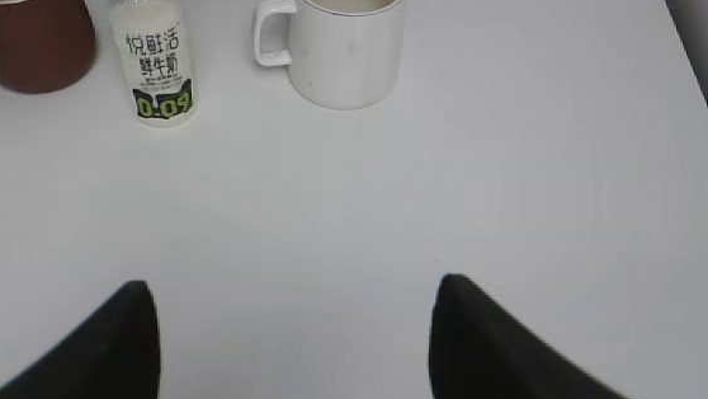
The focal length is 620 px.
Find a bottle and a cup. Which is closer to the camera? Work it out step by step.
Bottle: at (147, 29), depth ≈ 40.0 cm
Cup: at (15, 48), depth ≈ 44.9 cm
Comparison: 40.0 < 44.9
Closer to the camera: bottle
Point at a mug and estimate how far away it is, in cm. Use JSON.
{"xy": [343, 31], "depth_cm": 43.4}
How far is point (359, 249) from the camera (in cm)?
40.5
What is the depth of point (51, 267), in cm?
39.0
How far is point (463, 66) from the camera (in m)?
0.52
